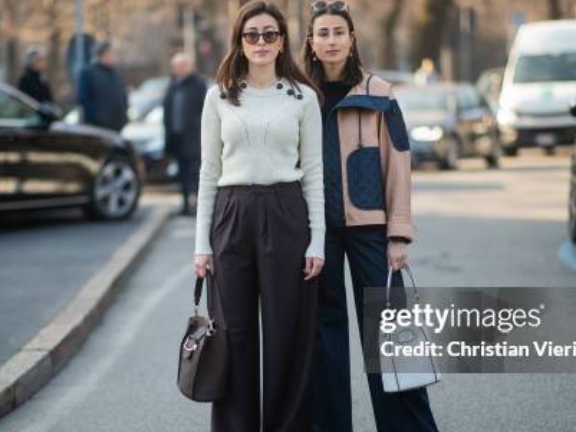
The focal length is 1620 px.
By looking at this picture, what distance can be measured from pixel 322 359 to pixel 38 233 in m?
10.8

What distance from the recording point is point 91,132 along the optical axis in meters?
18.0

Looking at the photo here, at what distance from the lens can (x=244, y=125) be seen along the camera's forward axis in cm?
612

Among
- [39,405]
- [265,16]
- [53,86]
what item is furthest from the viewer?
[53,86]

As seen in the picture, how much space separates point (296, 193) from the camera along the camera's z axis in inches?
242

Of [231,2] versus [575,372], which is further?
[231,2]

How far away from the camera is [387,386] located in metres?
6.18

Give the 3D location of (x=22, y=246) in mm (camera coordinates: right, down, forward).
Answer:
(-2520, 286, 15383)

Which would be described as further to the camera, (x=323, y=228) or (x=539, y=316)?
(x=539, y=316)

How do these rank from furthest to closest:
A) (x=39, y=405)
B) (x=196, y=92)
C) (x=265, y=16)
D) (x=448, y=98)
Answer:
(x=448, y=98), (x=196, y=92), (x=39, y=405), (x=265, y=16)

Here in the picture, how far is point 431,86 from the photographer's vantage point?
1158 inches

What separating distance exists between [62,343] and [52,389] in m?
0.81

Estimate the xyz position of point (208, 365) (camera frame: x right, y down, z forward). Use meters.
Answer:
(-0.30, 0.57, 6.16)

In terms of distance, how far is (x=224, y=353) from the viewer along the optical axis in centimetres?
615

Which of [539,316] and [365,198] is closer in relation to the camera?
[365,198]

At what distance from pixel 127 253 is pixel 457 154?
15.3 meters

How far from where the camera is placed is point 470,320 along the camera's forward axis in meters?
7.34

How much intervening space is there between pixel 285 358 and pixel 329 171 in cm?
74

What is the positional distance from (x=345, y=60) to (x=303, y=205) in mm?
609

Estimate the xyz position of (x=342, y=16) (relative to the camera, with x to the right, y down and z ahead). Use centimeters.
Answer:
(21, -77, 624)

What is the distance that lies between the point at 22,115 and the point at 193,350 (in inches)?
441

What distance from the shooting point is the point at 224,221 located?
6.19m

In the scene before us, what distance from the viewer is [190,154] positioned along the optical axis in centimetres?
1852
